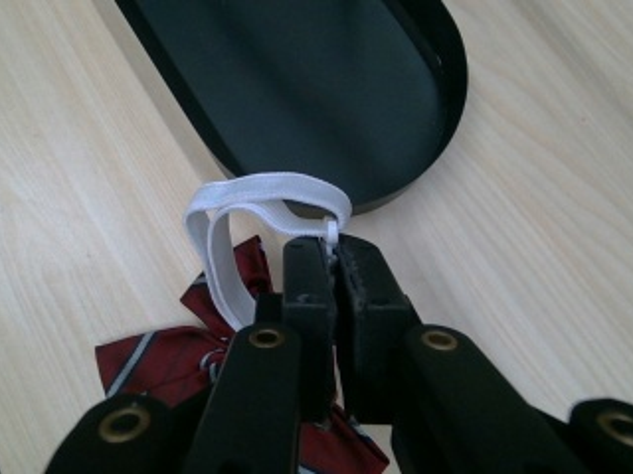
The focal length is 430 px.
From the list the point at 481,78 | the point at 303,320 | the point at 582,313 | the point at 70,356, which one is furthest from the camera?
the point at 481,78

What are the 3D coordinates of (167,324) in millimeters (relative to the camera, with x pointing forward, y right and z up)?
(235, -84, -49)

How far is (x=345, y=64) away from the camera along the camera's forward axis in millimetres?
268

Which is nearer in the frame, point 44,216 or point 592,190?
point 44,216

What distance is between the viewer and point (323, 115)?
0.857ft

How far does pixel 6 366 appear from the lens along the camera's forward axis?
22.4 cm

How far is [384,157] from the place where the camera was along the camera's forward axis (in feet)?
0.850

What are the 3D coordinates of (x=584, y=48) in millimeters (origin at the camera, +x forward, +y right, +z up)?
(282, 168, 119)

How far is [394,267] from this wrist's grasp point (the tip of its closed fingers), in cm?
14.5

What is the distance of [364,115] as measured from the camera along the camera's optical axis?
263 millimetres

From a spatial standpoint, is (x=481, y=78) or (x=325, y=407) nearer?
(x=325, y=407)

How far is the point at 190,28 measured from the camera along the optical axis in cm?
26.5

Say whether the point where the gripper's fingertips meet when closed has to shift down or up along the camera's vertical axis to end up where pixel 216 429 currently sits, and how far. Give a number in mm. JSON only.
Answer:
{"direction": "down", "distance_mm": 17}

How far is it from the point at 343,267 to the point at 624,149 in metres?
0.260

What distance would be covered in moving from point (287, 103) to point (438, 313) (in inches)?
5.96

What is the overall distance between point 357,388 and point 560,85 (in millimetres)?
274

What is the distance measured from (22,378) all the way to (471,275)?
0.258m

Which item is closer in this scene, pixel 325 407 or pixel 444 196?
pixel 325 407

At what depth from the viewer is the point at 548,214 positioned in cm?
26.2

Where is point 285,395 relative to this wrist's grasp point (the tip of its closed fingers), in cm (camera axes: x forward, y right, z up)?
(-5.5, -0.4, -1.5)

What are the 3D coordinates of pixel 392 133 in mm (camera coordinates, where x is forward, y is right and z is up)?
(262, 45, 62)

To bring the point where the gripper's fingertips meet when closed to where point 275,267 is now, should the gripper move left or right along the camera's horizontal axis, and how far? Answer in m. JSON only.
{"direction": "left", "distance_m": 0.024}

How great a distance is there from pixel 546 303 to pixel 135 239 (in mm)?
238

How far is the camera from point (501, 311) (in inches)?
9.86

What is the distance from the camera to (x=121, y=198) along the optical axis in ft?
0.803

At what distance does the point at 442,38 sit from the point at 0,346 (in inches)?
12.25

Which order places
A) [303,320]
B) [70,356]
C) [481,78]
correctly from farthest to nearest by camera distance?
[481,78], [70,356], [303,320]
